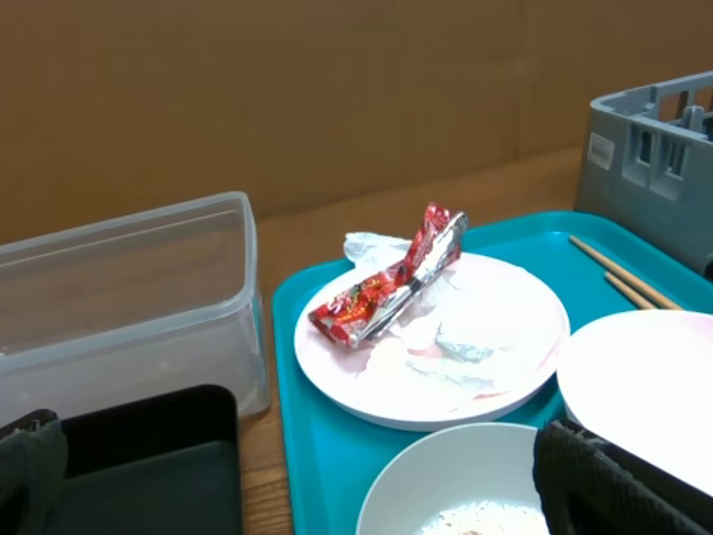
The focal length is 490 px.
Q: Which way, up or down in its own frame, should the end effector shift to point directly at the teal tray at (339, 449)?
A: down
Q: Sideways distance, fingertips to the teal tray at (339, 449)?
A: right by 2.3 cm
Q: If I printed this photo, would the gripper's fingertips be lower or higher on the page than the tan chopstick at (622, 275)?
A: lower
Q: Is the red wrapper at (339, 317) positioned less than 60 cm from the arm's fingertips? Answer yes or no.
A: yes
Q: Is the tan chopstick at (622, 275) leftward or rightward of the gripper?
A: right
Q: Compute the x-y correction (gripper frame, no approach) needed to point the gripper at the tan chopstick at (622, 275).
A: right by 24.6 cm; down by 10.1 cm
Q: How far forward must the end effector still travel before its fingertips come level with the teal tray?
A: about 14.7 cm
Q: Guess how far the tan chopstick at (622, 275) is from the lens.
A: about 37.6 cm
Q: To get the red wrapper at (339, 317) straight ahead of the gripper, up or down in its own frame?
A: down
